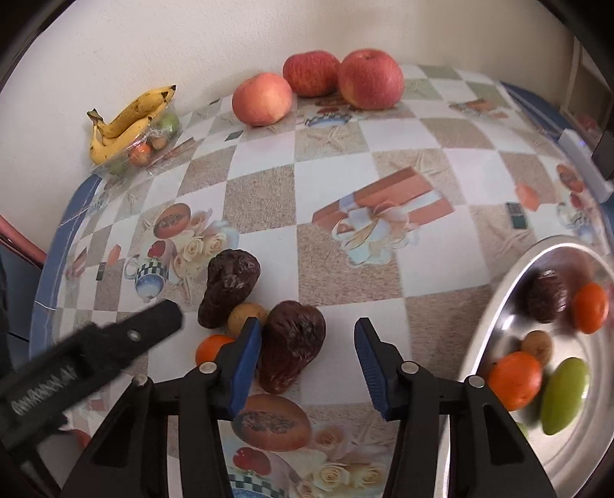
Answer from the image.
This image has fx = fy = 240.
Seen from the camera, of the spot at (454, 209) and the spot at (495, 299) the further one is the spot at (454, 209).
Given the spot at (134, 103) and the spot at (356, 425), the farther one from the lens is the spot at (134, 103).
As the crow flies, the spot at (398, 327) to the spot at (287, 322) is 6.6cm.
